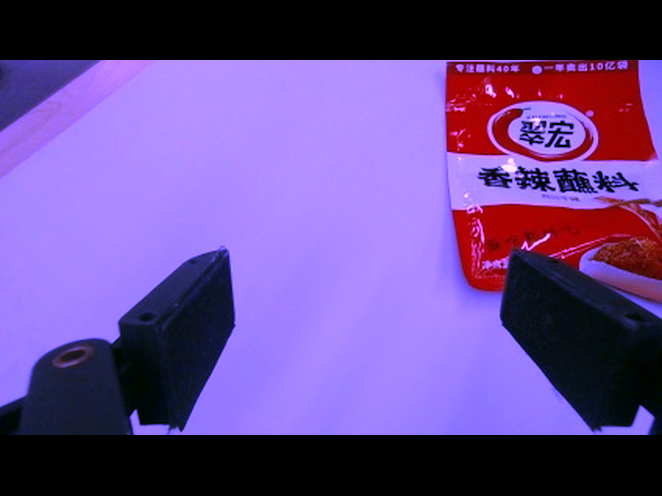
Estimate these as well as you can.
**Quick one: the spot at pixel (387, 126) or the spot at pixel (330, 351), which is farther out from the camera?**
The spot at pixel (387, 126)

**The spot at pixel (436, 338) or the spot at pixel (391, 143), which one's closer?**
The spot at pixel (436, 338)

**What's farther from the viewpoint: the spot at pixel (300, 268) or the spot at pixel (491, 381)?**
The spot at pixel (300, 268)

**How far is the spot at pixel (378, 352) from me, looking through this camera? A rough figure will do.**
212 millimeters

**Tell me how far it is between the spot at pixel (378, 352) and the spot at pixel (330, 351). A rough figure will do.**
30 millimeters

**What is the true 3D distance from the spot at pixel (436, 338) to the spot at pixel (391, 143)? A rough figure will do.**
163 millimeters

